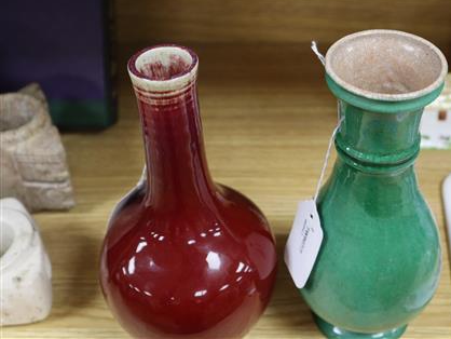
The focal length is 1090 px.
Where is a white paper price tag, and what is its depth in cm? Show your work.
Pixel: (303, 242)
Endpoints: (297, 287), (310, 200)
Size in pixels = sqrt((310 - 297)^2 + (287 - 200)^2) = 88 px
Real size ≈ 4.8 cm
Distance = focal length * real size / size in pixels = 1090 * 4.8 / 88 = 59.5 cm
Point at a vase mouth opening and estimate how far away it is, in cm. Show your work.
Pixel: (386, 65)
Endpoints: (326, 59), (447, 69)
Size in pixels = sqrt((447 - 326)^2 + (69 - 59)^2) = 121 px
Real size ≈ 6.2 cm
Distance = focal length * real size / size in pixels = 1090 * 6.2 / 121 = 55.9 cm
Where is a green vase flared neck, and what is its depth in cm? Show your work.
Pixel: (380, 103)
Endpoints: (330, 91), (432, 102)
Size in pixels = sqrt((432 - 330)^2 + (102 - 91)^2) = 103 px
Real size ≈ 4.8 cm
Distance = focal length * real size / size in pixels = 1090 * 4.8 / 103 = 50.8 cm
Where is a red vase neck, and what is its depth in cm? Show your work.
Pixel: (172, 132)
Endpoints: (161, 56), (182, 207)
Size in pixels = sqrt((182 - 161)^2 + (207 - 56)^2) = 152 px
Real size ≈ 7.6 cm
Distance = focal length * real size / size in pixels = 1090 * 7.6 / 152 = 54.5 cm
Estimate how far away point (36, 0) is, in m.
0.71
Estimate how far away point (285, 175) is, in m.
0.73
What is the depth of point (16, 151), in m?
0.66
